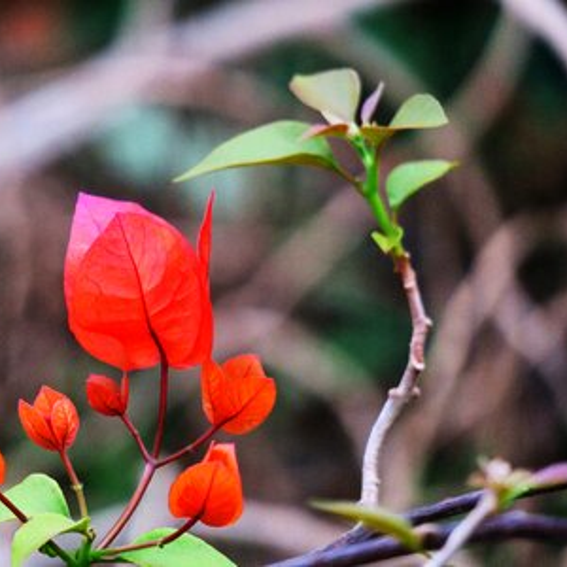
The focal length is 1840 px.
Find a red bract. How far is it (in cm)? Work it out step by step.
Position in the image: (137, 286)
Edges: (84, 193), (182, 367)
Span in pixels = √((182 − 84)² + (367 − 193)²) = 200 px
Physical span ≈ 4.4 cm
Distance = focal length × physical span ÷ span in pixels = 1840 × 4.4 ÷ 200 = 40.5 cm
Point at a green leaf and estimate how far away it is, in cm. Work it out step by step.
Position in the image: (267, 150)
Edges: (174, 180), (326, 142)
Span in pixels = √((326 − 174)² + (180 − 142)²) = 157 px
Physical span ≈ 3.6 cm
Distance = focal length × physical span ÷ span in pixels = 1840 × 3.6 ÷ 157 = 42.2 cm
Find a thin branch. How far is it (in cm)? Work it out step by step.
Position in the image: (403, 384)
Edges: (369, 505), (409, 256)
Span in pixels = √((409 − 369)² + (505 − 256)²) = 252 px
Physical span ≈ 5.6 cm
Distance = focal length × physical span ÷ span in pixels = 1840 × 5.6 ÷ 252 = 40.9 cm
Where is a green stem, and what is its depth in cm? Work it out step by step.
Position in the image: (377, 197)
Edges: (360, 138), (397, 256)
Span in pixels = √((397 − 360)² + (256 − 138)²) = 124 px
Physical span ≈ 2.9 cm
Distance = focal length × physical span ÷ span in pixels = 1840 × 2.9 ÷ 124 = 43.0 cm
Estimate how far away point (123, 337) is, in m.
0.41
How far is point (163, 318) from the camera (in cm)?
40.7
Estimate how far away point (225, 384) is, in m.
0.40
